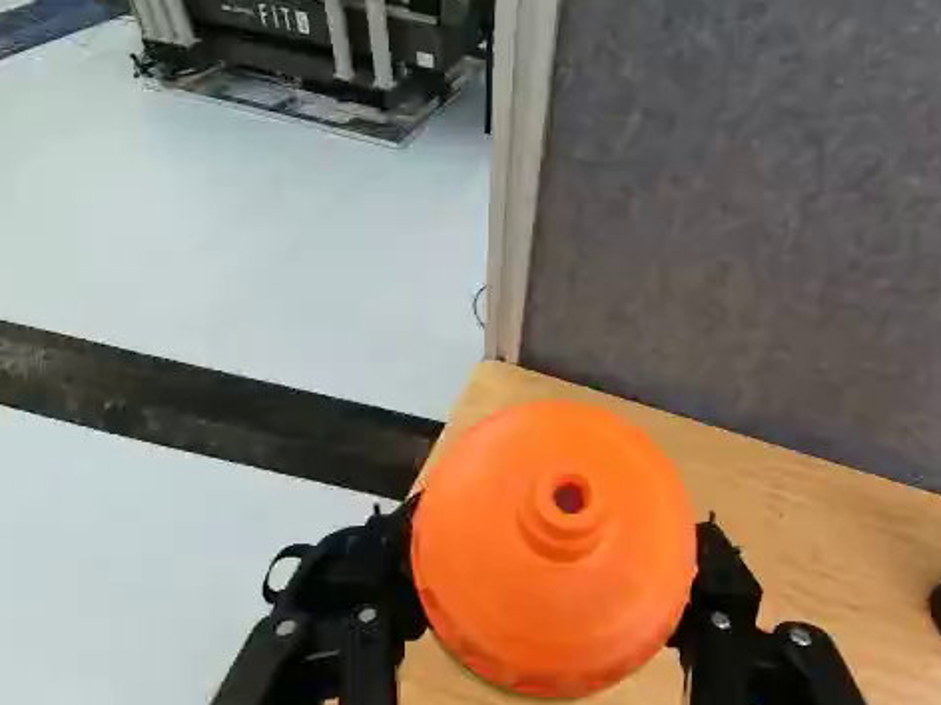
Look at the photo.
Wider than 0.04 meters? I mean the domed orange lid.
Answer:
yep
What's the distance from my viewpoint to the domed orange lid?
Answer:
0.106 meters
